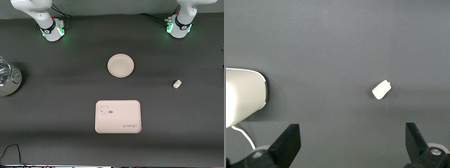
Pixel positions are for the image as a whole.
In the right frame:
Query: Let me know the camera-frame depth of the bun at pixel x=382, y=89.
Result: 0.583 m.
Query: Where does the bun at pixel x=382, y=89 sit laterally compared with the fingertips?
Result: Right: 0.066 m.
